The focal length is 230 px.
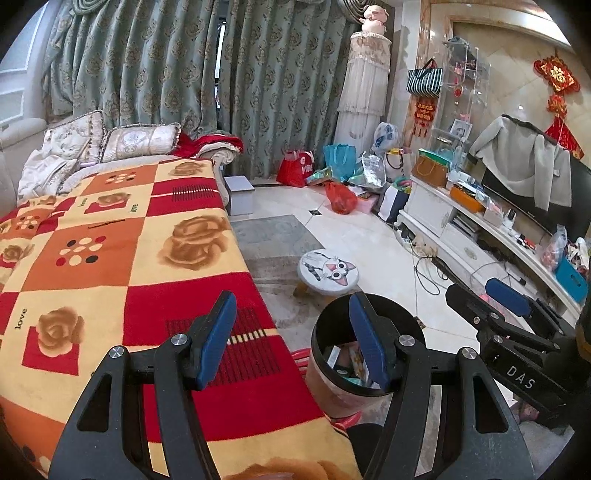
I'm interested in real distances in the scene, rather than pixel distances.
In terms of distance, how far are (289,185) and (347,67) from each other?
1444 millimetres

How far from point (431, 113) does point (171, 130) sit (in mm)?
2150

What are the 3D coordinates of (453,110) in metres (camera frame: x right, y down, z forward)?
(1.333, -1.093, 1.303)

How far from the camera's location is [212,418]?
190 millimetres

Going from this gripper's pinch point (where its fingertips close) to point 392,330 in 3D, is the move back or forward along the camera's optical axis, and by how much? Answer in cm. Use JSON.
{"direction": "back", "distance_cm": 4.6}

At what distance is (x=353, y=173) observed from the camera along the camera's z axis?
2.10 m

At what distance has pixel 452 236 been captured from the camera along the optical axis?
129.7cm

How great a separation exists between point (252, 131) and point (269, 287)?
5.175ft

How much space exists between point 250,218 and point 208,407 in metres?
1.43

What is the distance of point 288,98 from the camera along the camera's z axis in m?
1.92

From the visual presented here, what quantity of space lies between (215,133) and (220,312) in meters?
1.76

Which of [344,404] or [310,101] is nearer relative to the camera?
[344,404]

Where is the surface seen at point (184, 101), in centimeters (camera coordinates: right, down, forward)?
(-87.6, -114.2, 144.6)

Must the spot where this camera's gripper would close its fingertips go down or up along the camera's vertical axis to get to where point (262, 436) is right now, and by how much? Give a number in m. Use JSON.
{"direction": "down", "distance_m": 0.181}

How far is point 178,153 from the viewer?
130.3 centimetres

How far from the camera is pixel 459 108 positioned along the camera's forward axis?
1.23 metres

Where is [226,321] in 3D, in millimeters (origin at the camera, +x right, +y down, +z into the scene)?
(-31, 38, 101)

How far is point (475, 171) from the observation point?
129.0 centimetres

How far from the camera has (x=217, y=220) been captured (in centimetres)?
53.0

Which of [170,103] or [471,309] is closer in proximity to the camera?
[471,309]

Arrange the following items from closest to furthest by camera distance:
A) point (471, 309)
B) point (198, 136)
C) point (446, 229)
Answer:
point (471, 309)
point (446, 229)
point (198, 136)

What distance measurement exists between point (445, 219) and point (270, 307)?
1.30 metres

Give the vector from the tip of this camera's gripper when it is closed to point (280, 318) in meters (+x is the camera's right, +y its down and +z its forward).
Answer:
(-0.051, 0.283, 0.777)

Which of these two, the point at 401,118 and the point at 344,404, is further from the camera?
the point at 401,118

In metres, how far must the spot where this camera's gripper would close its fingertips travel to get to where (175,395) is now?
0.09

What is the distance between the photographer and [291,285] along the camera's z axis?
108.1cm

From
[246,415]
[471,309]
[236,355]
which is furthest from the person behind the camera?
[236,355]
